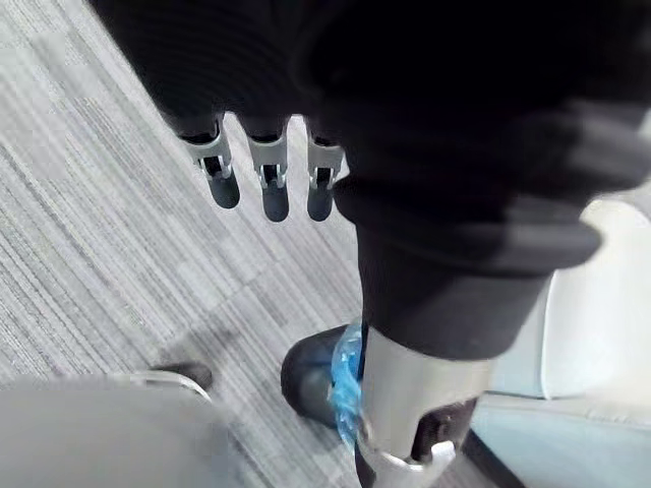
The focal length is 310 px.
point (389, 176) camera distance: 0.061 meters
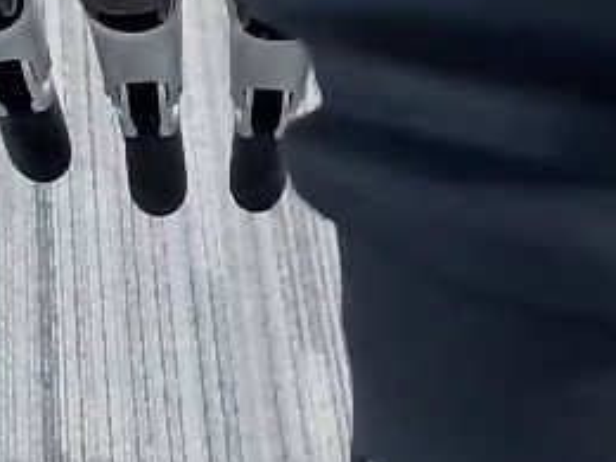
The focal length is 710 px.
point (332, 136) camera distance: 0.065 meters
